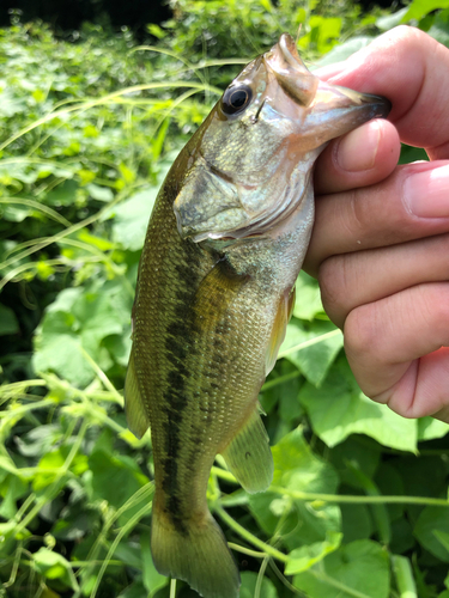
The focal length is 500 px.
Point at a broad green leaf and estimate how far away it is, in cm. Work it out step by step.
Location: (353, 413)
Edge pixels: (302, 388), (416, 443)
Size in pixels = √((416 - 302)² + (443 - 388)²) = 127 px
True size ≈ 5.2 cm
Distance from the camera = focal length · true size / size in pixels = 500 · 5.2 / 127 = 20.5 cm
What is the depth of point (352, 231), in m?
0.145
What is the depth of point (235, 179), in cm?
14.1
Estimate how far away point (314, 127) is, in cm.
12.7
